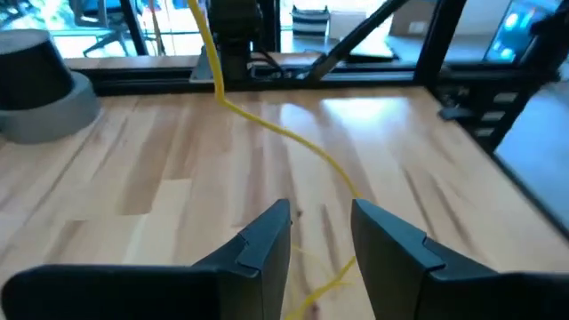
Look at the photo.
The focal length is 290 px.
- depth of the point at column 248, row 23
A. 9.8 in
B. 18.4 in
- B. 18.4 in
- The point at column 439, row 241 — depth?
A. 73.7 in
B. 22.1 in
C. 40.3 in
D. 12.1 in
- D. 12.1 in
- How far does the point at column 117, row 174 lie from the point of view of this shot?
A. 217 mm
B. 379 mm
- B. 379 mm
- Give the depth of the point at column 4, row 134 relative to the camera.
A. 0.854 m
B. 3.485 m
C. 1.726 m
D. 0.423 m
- D. 0.423 m
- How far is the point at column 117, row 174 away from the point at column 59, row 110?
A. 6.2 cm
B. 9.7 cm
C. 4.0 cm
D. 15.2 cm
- D. 15.2 cm
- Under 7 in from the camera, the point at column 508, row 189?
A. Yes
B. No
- B. No
